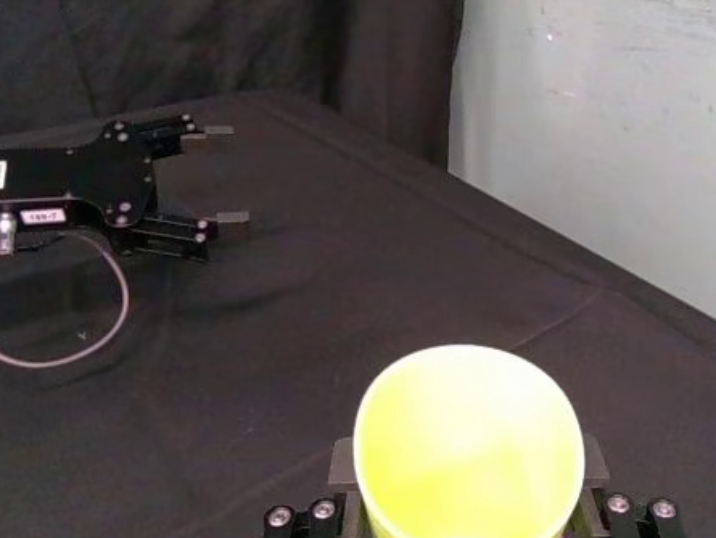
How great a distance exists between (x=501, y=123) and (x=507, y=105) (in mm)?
33

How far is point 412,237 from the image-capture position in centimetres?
52.8

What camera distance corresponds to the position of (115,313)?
1.494 feet

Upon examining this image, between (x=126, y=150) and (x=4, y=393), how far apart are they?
0.162m

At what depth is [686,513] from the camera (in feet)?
0.961

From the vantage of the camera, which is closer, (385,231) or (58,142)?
(385,231)

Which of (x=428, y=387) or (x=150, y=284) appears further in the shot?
(x=150, y=284)

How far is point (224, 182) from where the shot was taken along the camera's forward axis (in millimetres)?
629

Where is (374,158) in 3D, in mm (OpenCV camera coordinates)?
(18, -114, 665)

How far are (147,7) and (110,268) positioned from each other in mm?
388

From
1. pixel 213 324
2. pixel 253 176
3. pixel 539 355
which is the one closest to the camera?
pixel 539 355

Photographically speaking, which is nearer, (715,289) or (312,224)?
(312,224)

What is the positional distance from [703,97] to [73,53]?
27.10 inches

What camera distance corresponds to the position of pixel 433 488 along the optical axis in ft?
0.615

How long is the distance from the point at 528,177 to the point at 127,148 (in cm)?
65.7

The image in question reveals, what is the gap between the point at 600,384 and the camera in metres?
0.371

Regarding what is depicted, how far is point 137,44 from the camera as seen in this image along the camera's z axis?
2.521ft

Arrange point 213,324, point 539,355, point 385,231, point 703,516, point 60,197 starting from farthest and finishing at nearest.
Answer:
point 385,231 → point 213,324 → point 539,355 → point 60,197 → point 703,516

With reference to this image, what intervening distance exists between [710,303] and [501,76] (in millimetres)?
430

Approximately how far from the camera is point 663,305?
16.99 inches

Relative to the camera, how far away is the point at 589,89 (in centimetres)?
77.3

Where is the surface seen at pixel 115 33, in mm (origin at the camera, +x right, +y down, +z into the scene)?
(-270, -264, 751)

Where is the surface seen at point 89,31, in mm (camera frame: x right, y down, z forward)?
(-293, -261, 739)
